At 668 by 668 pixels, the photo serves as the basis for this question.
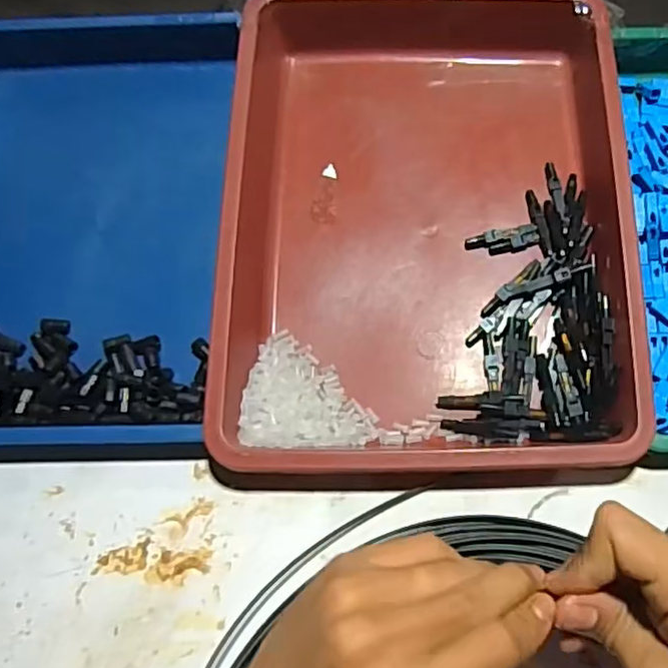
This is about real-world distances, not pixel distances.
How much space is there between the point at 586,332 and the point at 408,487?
15.6 cm

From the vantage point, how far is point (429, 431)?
0.42 meters

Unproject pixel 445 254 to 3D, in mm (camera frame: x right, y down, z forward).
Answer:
(83, -58, 458)

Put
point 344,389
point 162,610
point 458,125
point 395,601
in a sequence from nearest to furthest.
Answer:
point 395,601 < point 162,610 < point 344,389 < point 458,125

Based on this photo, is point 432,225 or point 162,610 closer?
point 162,610

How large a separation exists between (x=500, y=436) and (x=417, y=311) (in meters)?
0.10

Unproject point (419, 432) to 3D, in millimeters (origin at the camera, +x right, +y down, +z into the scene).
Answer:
(59, 64, 419)

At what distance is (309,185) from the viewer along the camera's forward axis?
48.6 centimetres

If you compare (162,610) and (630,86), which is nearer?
(162,610)

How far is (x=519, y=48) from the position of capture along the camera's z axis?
497 millimetres

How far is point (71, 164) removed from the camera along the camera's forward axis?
51.7cm

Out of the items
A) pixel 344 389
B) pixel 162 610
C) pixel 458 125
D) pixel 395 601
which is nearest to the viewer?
pixel 395 601

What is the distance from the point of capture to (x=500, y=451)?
36.9cm

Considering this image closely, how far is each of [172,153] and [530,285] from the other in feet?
0.95

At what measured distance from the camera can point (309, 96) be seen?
0.51 meters

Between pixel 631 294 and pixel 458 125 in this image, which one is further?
pixel 458 125

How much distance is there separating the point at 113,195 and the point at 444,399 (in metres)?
0.29

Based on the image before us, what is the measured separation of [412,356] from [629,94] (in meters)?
0.27

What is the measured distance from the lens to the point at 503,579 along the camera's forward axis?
0.25m

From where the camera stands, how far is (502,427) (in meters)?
0.41

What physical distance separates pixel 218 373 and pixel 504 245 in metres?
0.21

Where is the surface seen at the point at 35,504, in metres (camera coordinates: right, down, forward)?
(-0.172, 0.102, 0.427)

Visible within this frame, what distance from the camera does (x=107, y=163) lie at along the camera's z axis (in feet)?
1.70
